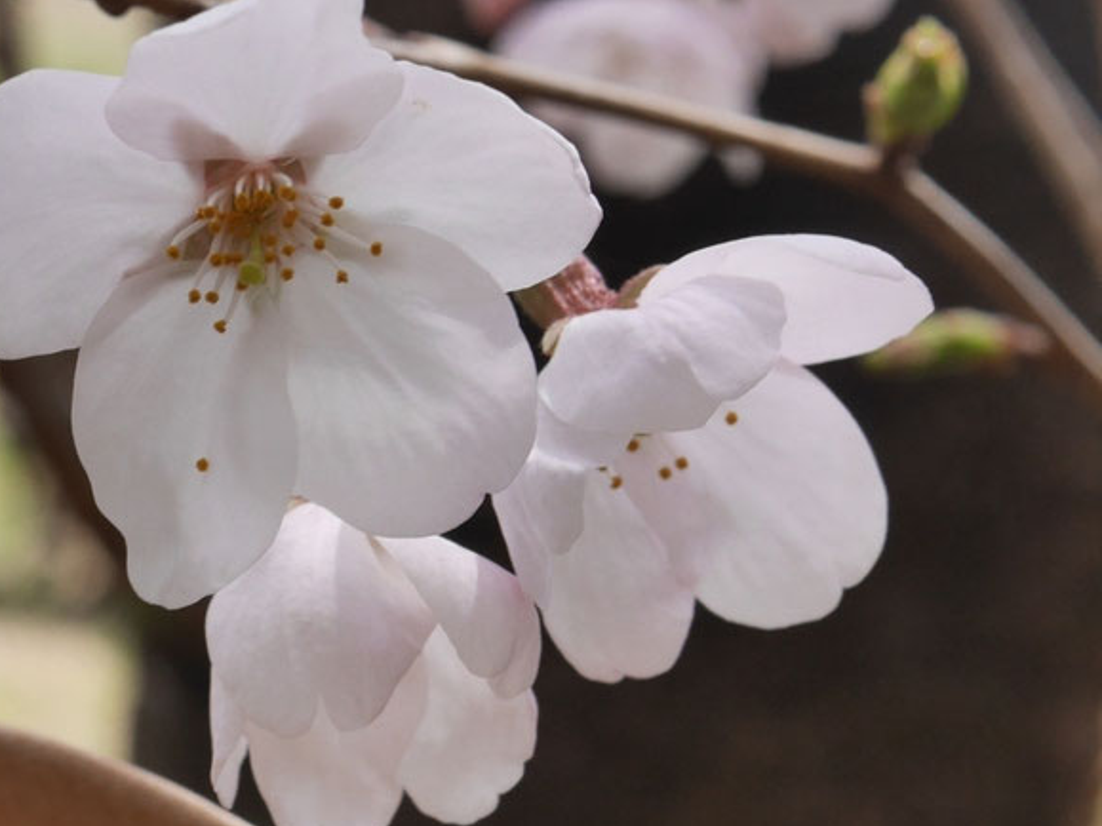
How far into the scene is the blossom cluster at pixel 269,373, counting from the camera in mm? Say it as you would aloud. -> one hundred ninety-two millimetres
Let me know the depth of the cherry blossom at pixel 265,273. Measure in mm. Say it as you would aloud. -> one hundred ninety-four millimetres
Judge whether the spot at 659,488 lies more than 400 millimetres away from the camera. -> nope
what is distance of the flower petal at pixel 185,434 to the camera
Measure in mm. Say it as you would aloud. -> one hundred ninety-one millimetres
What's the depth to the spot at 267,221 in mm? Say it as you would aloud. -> one hundred ninety-four millimetres
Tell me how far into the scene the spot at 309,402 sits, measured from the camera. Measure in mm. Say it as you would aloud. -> one hundred ninety-one millimetres
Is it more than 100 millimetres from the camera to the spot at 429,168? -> yep
